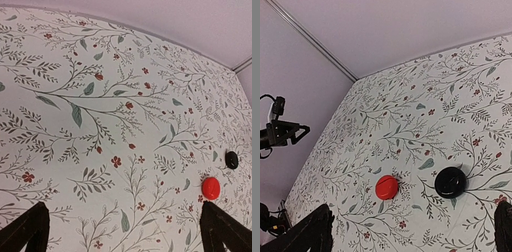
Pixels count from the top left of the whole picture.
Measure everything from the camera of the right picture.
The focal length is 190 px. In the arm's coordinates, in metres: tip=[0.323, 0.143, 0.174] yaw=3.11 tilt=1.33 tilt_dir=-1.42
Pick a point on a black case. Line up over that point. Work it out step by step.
Black case: at (450, 183)
Going straight down, the gripper lands at: (493, 240)
Error right in the image ≈ -0.039 m
Error up in the image ≈ 0.094 m
Image right, in the arm's axes = (cos(yaw), sin(yaw)) = (cos(3.11), sin(3.11)) = (-1.000, 0.032)
Image up, in the arm's axes = (-sin(yaw), cos(yaw)) = (-0.032, -1.000)
Move = error right × image right + error up × image up = -0.039 × (-1.000, 0.032) + 0.094 × (-0.032, -1.000) = (0.036, -0.095) m
Target = tip + move = (0.323, 0.143) + (0.036, -0.095) = (0.359, 0.048) m
Distance to move = √(0.036² + (-0.095)²) = 0.102 m
Lined up to begin with (within 0.02 m)? 0.102 ≥ 0.02, so no
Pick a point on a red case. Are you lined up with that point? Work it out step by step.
Red case: at (386, 187)
Going straight down, the gripper lands at: (493, 240)
Error right in the image ≈ -0.164 m
Error up in the image ≈ 0.127 m
Image right, in the arm's axes = (cos(yaw), sin(yaw)) = (cos(3.11), sin(3.11)) = (-1.000, 0.032)
Image up, in the arm's axes = (-sin(yaw), cos(yaw)) = (-0.032, -1.000)
Move = error right × image right + error up × image up = -0.164 × (-1.000, 0.032) + 0.127 × (-0.032, -1.000) = (0.160, -0.132) m
Target = tip + move = (0.323, 0.143) + (0.160, -0.132) = (0.483, 0.011) m
Distance to move = √(0.160² + (-0.132)²) = 0.207 m
Lined up (within 0.02 m)? 0.207 ≥ 0.02, so no
